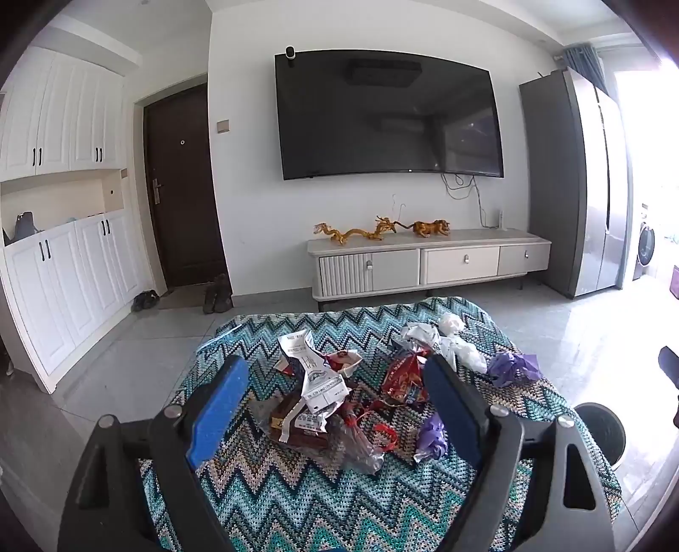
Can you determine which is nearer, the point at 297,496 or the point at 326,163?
the point at 297,496

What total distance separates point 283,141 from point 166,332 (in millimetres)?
1460

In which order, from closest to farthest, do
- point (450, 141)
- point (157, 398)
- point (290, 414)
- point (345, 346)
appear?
1. point (290, 414)
2. point (345, 346)
3. point (157, 398)
4. point (450, 141)

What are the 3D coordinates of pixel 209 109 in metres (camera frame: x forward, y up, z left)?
(1.307, 1.187, 0.850)

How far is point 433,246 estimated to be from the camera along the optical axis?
4.763 ft

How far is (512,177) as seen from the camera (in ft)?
5.24

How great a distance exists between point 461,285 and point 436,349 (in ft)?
5.33

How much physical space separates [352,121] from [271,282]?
1175 millimetres

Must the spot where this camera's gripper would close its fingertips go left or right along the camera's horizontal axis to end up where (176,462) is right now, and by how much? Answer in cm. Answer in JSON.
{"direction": "left", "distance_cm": 4.3}

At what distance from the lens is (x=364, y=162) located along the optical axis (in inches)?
57.47

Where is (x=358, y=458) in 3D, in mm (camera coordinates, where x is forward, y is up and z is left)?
(229, -179, -24)

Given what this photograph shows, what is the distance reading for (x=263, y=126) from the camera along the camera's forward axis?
1380 millimetres

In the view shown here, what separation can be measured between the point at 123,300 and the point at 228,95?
1.86 meters

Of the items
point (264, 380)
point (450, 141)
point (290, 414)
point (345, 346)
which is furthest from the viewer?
point (450, 141)

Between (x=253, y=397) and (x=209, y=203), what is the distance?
7.112 feet

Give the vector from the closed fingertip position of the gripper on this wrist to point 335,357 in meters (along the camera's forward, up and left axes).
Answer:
(0.262, -0.075, 0.001)

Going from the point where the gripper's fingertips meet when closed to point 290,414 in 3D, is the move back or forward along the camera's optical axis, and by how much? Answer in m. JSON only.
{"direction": "forward", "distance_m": 0.163}

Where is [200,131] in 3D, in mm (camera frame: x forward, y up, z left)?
(1822, 1400, 1227)

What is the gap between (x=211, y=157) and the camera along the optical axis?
4.684 feet

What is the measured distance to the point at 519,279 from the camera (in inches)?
69.08

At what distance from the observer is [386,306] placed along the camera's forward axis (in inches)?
22.86

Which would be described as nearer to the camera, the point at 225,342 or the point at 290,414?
the point at 290,414

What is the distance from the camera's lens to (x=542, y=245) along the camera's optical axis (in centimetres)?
150.3

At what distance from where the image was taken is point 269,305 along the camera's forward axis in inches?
66.95

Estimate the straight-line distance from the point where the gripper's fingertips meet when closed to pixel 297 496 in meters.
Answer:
0.20

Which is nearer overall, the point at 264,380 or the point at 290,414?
the point at 290,414

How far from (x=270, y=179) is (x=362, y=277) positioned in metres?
0.83
